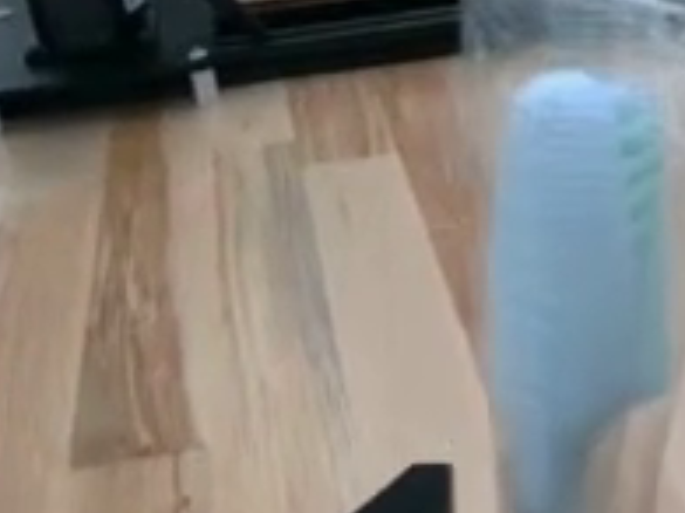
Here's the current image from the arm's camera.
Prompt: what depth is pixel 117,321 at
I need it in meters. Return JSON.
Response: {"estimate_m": 0.430}

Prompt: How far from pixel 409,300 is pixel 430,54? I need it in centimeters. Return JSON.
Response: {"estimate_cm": 23.6}

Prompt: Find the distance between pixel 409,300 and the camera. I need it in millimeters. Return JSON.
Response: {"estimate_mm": 417}

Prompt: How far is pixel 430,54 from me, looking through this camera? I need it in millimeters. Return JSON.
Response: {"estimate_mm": 616}

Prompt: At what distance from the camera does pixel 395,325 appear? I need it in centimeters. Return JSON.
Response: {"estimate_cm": 40.5}

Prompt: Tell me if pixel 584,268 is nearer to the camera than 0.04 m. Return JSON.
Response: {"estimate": false}

